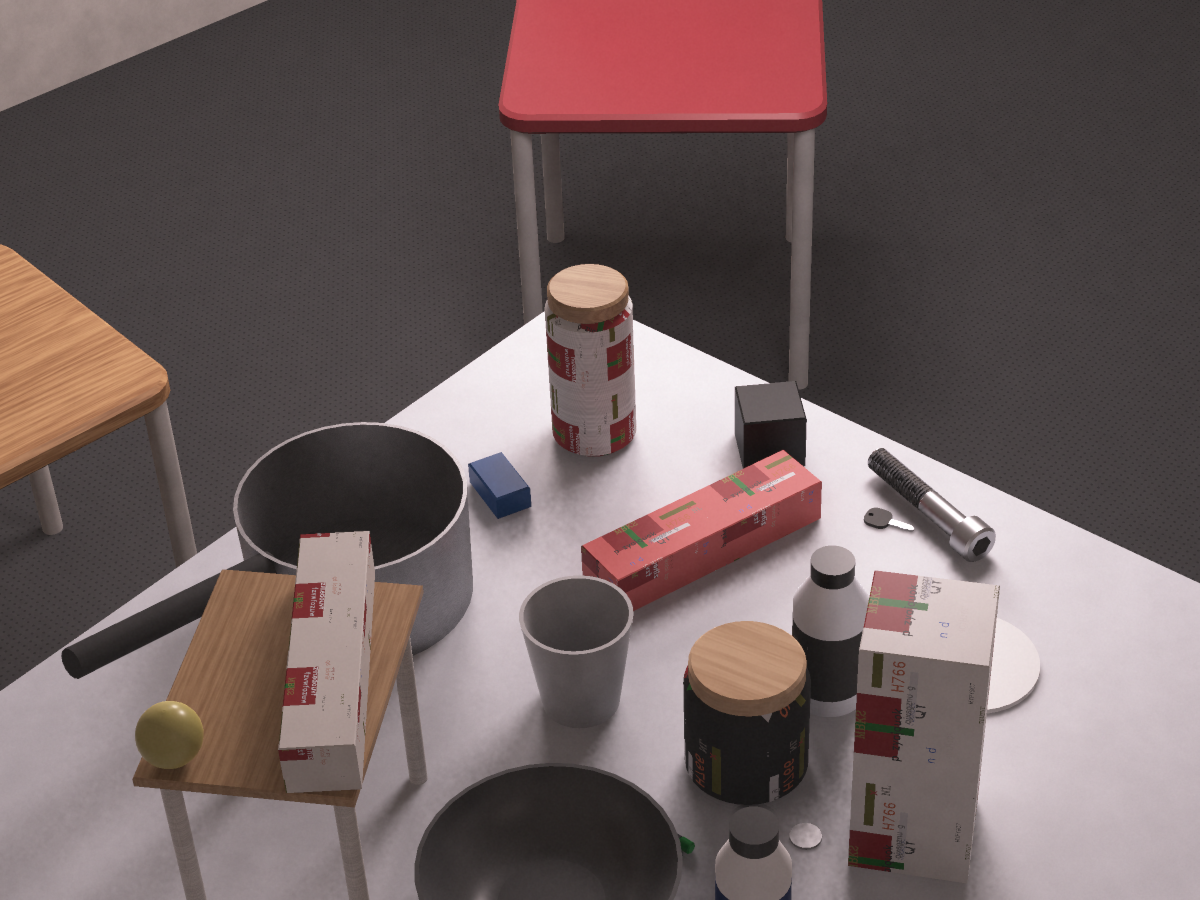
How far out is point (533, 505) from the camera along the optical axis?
1741mm

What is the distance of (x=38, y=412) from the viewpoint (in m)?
2.483

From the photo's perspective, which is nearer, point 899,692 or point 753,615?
point 899,692

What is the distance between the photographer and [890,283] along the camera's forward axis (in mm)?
3413

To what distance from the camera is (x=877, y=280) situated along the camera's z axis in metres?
3.420

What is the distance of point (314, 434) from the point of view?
5.481 ft

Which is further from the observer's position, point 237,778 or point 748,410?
point 748,410

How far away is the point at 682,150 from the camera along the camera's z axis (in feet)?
12.256

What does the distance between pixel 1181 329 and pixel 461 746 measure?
2033 mm

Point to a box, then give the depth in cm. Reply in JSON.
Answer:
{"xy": [706, 529], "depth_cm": 165.3}

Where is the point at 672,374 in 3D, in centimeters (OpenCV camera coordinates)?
(6.1, -6.3, 186.6)

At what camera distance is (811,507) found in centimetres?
170.1

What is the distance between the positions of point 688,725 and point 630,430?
36.7 cm

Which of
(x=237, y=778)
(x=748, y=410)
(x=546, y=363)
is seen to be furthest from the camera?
(x=546, y=363)

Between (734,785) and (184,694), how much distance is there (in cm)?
37.0

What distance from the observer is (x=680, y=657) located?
1.603 meters

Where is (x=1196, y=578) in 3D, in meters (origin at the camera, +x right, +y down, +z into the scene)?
(0.773, 0.166, 2.875)

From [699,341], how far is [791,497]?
1.647 metres
